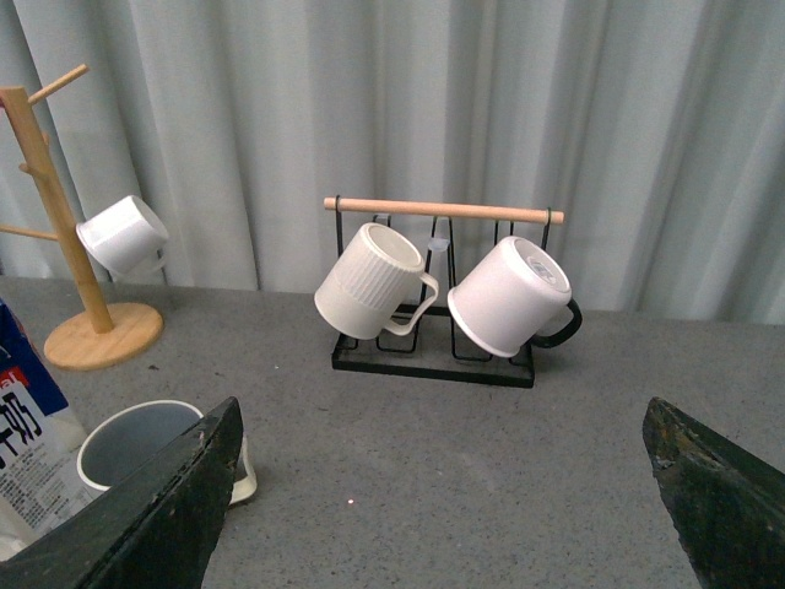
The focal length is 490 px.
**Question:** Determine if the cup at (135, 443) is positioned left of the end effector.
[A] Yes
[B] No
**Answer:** [A]

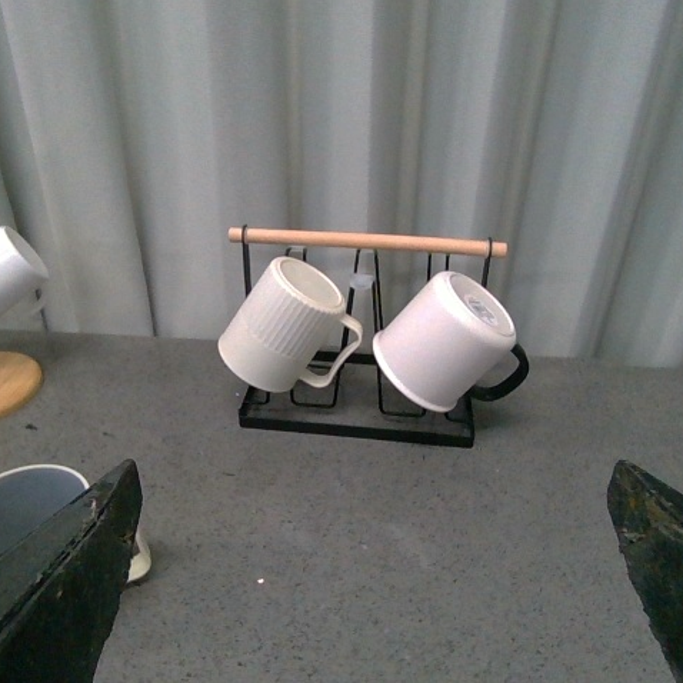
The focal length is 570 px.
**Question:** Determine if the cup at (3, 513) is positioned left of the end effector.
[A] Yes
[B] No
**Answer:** [A]

